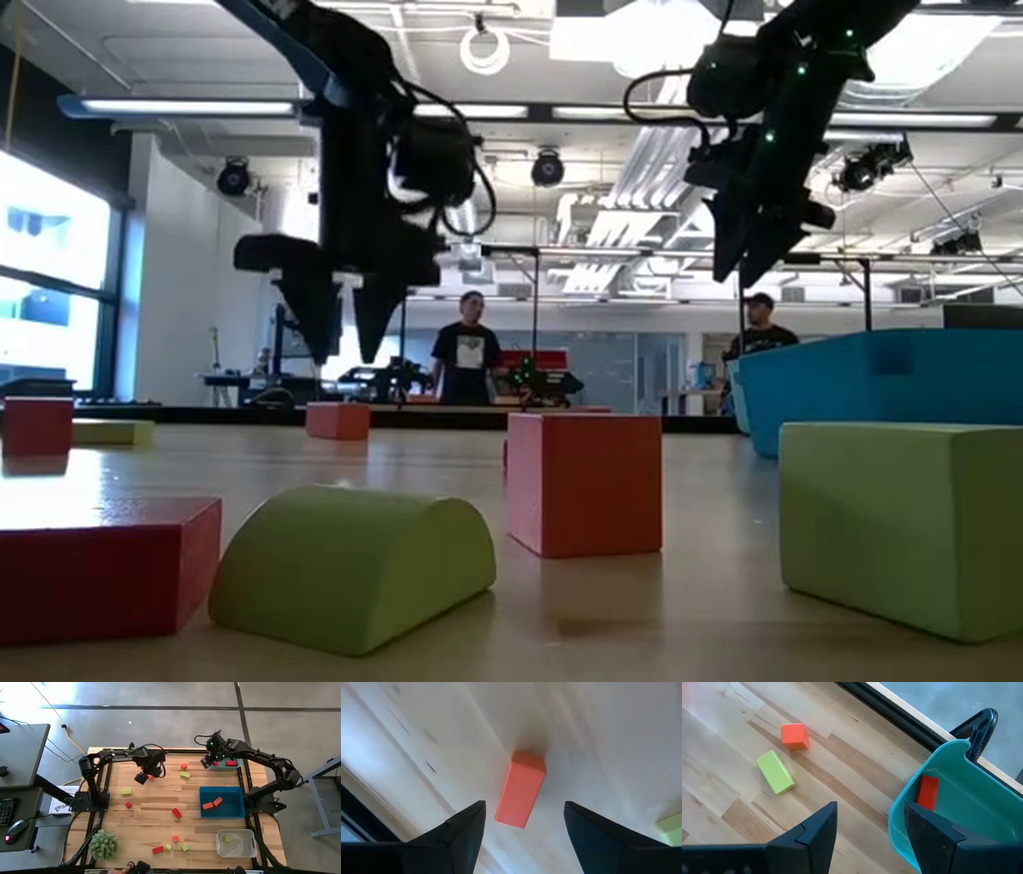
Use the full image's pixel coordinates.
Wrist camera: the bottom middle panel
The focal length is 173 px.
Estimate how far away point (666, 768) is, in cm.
15.5
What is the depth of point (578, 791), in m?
0.172
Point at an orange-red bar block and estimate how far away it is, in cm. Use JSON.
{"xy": [521, 788], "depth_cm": 14.2}
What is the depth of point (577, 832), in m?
0.089
